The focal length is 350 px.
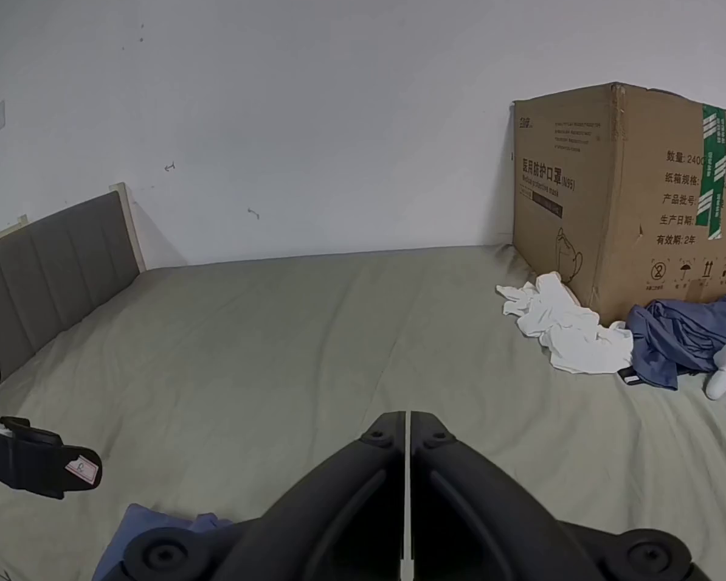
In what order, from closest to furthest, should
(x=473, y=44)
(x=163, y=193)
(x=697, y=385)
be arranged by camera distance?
(x=697, y=385)
(x=473, y=44)
(x=163, y=193)

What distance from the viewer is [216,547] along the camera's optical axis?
0.055m

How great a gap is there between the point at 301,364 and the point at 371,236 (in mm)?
666

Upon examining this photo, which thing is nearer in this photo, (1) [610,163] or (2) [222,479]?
(2) [222,479]

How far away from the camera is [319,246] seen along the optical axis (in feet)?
4.070

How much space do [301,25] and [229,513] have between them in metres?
1.268

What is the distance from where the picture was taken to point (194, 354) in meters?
0.703

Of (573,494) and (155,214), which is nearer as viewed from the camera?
(573,494)

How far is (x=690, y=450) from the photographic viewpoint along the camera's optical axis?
0.299 meters

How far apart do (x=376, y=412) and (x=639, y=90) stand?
0.699m

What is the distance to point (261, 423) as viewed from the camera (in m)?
0.510

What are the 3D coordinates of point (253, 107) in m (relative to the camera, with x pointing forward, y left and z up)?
(1.050, 0.393, 0.618)

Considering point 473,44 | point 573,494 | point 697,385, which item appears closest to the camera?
point 573,494

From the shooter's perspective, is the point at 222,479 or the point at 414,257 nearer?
the point at 222,479

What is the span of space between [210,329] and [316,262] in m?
0.454

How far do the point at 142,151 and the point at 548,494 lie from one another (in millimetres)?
1589

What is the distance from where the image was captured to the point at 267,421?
20.18 inches

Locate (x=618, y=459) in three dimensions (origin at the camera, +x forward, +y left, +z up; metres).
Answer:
(0.340, -0.330, -0.233)

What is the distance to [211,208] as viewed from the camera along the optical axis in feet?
4.008

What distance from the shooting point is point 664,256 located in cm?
50.4

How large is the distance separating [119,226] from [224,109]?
0.637 m

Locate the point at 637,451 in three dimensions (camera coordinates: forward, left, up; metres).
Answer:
(0.337, -0.365, -0.230)

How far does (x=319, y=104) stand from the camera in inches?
40.52
